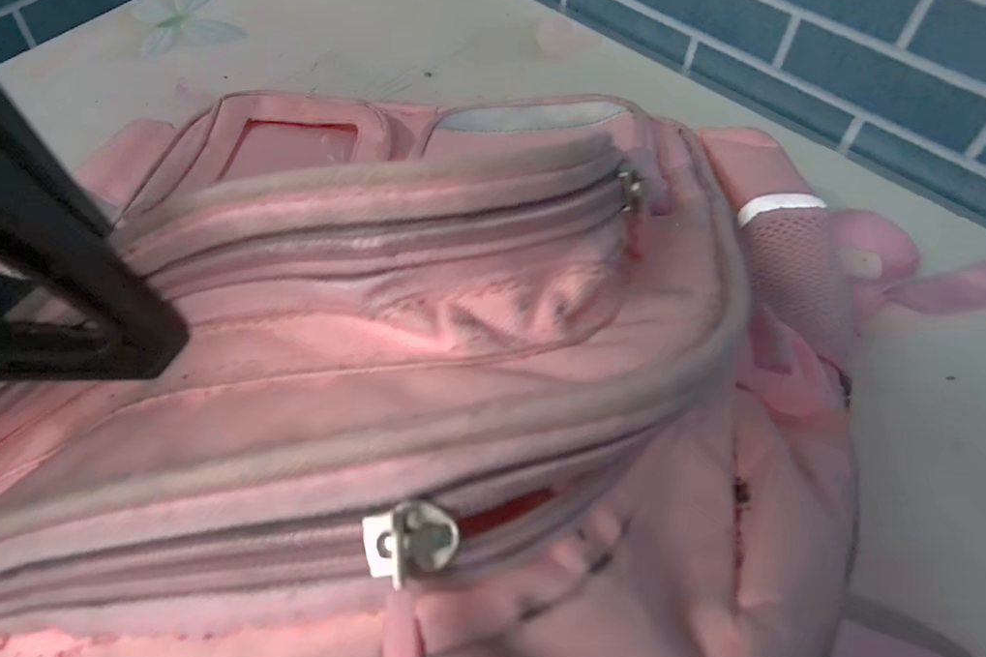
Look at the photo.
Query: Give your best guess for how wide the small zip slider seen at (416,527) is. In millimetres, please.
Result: 17
